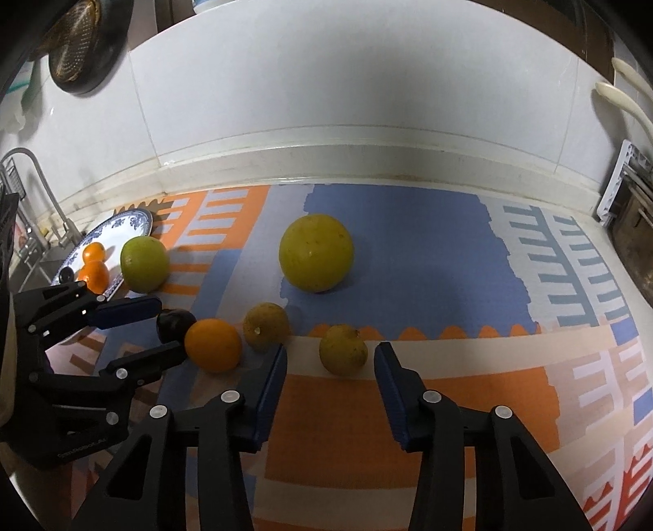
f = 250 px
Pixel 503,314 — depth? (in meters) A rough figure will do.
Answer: 0.15 metres
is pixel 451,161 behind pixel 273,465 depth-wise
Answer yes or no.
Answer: Yes
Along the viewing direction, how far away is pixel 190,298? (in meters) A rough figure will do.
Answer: 0.18 metres
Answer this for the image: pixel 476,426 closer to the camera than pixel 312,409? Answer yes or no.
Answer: Yes
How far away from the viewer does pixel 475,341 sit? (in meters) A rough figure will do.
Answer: 0.14 metres
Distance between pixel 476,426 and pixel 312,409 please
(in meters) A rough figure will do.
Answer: 0.09 metres
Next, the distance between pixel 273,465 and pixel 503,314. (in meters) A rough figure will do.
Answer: 0.18 metres
